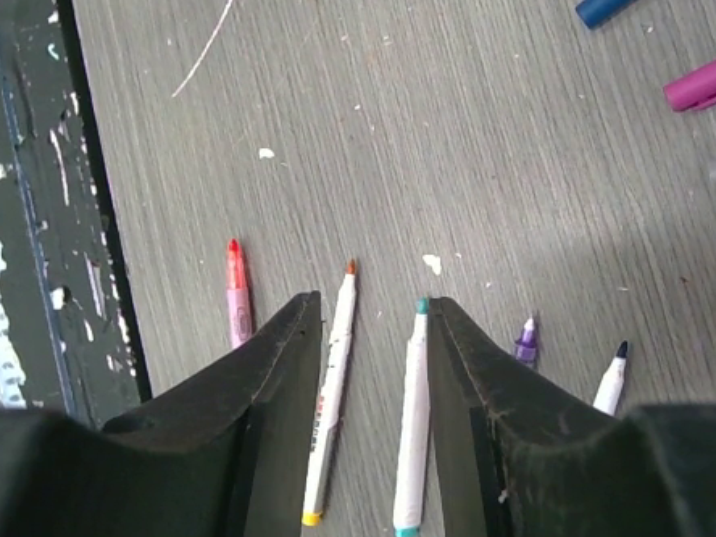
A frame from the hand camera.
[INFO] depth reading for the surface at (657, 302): 9.7 inches.
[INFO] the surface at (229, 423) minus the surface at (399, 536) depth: -8.8 inches.
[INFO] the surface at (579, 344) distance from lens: 10.3 inches.
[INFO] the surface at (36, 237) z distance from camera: 16.3 inches.
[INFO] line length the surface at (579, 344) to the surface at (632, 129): 3.5 inches.
